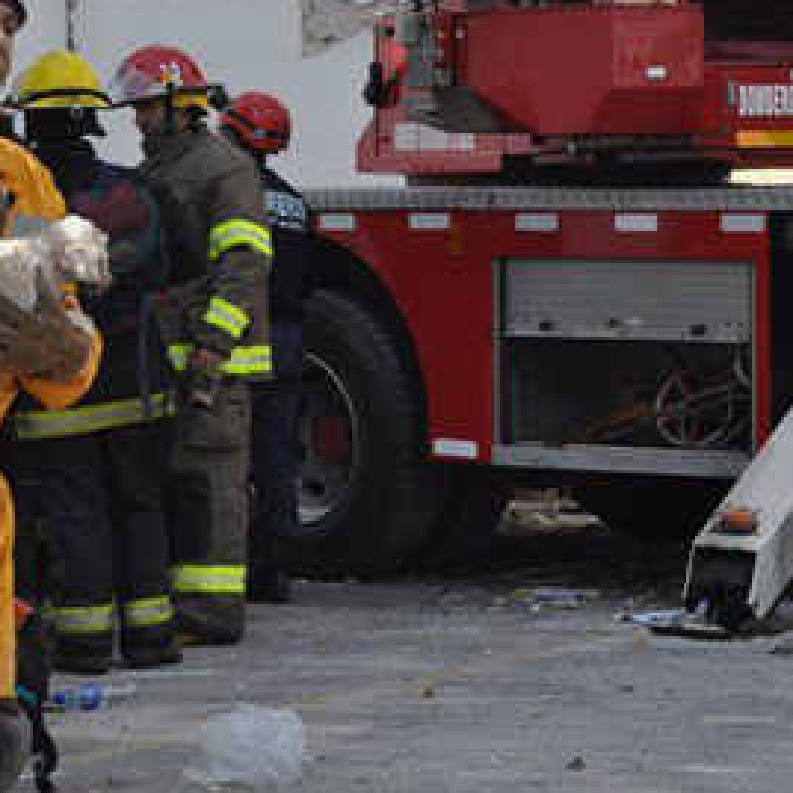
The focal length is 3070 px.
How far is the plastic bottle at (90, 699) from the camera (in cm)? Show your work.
Edge pixels: (50, 697), (136, 695)
Physical size ≈ 25.6 cm
Size in pixels = √((136 − 50)² + (697 − 695)²) = 86 px
Distance = focal length × physical size / size in pixels = 3070 × 25.6 / 86 = 913.9 cm
